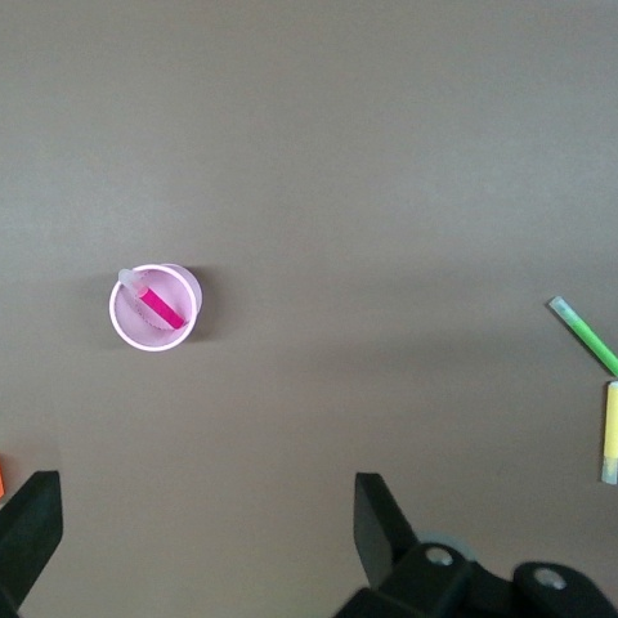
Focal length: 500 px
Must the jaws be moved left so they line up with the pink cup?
yes
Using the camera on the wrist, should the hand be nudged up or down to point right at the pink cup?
up
